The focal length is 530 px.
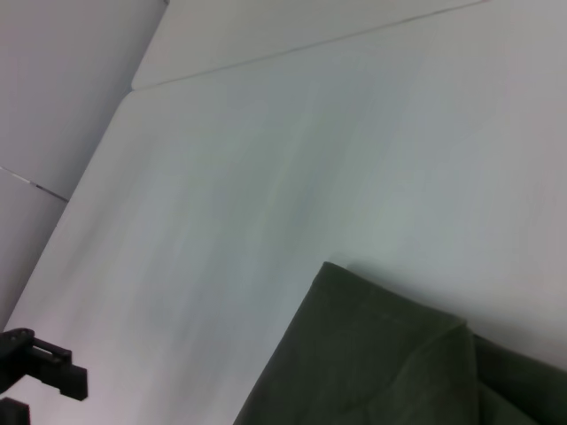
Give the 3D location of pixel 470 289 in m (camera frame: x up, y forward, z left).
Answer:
(-0.048, 0.344, -0.116)

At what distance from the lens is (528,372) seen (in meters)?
0.284

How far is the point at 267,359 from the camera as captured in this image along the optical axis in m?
0.435

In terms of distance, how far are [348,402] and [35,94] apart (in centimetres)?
79.5

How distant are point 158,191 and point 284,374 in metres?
0.390

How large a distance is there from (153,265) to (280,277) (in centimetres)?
21.4

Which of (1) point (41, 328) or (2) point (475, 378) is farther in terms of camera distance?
(1) point (41, 328)

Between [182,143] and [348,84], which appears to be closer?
[348,84]

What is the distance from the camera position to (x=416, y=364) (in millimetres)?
322

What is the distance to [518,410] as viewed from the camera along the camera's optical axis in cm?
27.3

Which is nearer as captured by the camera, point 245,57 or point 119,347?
point 119,347

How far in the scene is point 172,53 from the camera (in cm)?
88.4

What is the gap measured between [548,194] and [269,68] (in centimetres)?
39.7

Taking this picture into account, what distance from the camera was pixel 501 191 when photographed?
1.188ft

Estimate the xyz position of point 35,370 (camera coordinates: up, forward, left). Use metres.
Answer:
(-0.124, 0.432, 0.201)

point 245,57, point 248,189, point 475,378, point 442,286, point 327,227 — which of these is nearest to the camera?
point 475,378

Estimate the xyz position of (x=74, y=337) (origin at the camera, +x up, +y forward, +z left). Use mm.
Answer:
(-152, 668, 263)

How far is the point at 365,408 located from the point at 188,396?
0.663ft

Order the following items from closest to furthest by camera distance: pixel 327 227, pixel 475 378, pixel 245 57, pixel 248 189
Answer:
pixel 475 378, pixel 327 227, pixel 248 189, pixel 245 57

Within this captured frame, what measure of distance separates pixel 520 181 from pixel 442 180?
0.190 feet

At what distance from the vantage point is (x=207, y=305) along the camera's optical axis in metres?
0.518

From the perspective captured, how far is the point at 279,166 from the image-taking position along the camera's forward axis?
0.544m

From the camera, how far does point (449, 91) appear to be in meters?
0.436
